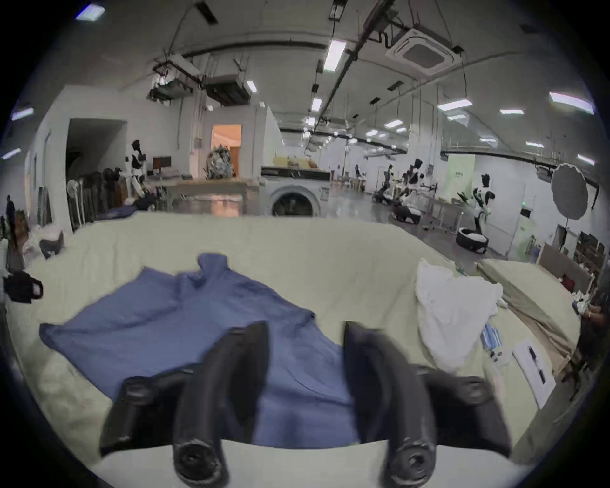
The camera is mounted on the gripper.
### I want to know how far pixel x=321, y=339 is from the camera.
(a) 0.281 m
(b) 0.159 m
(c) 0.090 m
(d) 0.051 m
(a)

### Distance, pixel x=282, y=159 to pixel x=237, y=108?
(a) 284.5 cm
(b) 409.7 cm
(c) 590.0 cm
(a)

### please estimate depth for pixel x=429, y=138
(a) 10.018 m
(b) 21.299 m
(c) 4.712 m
(c)

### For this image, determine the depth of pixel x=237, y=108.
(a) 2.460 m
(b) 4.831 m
(b)

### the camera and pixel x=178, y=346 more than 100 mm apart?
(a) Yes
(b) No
(a)

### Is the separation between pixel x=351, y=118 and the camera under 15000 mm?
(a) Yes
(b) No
(a)

